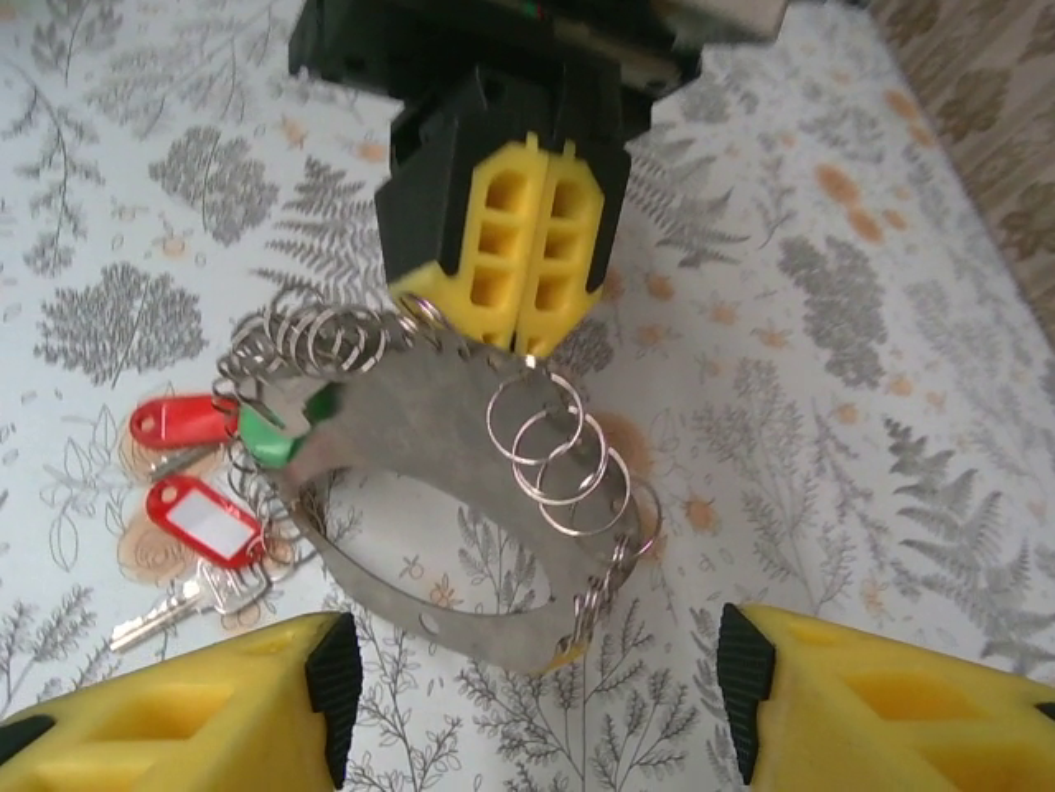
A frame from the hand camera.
the red-tagged key at (188, 510) major axis length ... 4.7 cm
true width of the red-tagged key at (188, 510) ... 2.1 cm
3D dist the silver key at (218, 589) to the red-tagged key at (188, 510) ... 3.3 cm
depth reading for the red-tagged key at (188, 510) ... 24.5 cm
depth reading for the silver key at (218, 589) ... 23.7 cm
